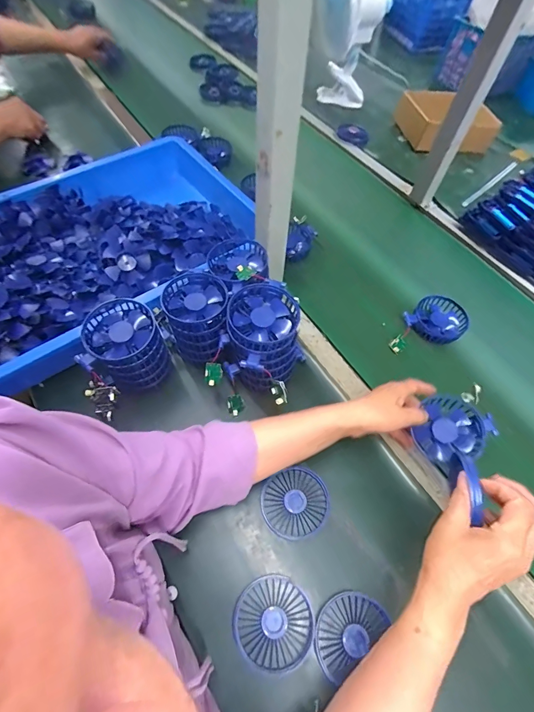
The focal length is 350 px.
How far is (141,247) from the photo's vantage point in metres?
0.584

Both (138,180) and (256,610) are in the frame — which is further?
(138,180)

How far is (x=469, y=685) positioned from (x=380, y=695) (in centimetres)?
17.3

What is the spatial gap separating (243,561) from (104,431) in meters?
0.249

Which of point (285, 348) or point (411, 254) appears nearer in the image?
point (285, 348)

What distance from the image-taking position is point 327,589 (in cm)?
42.5

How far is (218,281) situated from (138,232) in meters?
0.241

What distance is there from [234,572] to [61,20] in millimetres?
1823

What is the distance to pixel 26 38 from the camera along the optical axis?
811 millimetres

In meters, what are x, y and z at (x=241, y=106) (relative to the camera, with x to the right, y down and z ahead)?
(-0.068, -0.659, 0.926)

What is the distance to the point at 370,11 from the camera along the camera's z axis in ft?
2.703

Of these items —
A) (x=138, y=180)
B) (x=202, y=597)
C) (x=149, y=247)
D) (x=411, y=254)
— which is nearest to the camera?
(x=202, y=597)

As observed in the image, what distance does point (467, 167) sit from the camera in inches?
34.05

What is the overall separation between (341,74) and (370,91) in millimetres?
137

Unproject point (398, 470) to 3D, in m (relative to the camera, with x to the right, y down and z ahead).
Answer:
(0.188, 0.163, 0.500)

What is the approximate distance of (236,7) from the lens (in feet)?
4.030

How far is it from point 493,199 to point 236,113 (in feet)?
2.165

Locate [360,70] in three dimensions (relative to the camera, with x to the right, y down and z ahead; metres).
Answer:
(0.265, -0.806, 0.988)

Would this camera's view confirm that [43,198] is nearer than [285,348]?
No

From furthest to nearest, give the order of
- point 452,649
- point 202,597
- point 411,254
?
1. point 411,254
2. point 202,597
3. point 452,649

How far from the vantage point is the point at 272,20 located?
33.6cm

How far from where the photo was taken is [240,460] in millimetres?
406

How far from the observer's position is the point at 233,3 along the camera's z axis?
1222 mm
